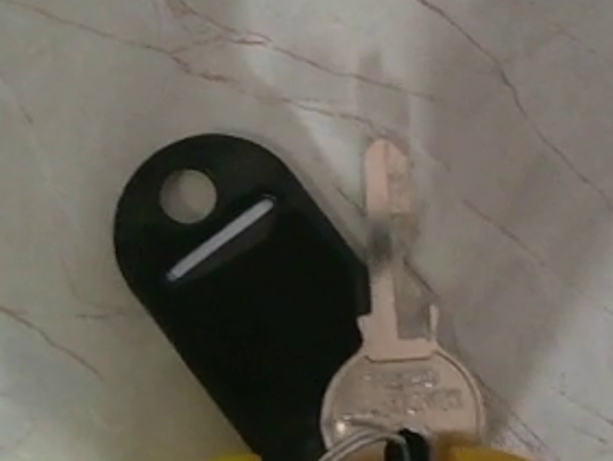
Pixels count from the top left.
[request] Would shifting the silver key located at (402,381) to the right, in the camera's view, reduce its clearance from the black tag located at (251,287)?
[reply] no
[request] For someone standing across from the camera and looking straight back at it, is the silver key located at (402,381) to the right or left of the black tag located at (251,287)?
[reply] left
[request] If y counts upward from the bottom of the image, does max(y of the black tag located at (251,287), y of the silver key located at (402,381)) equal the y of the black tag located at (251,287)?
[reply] yes
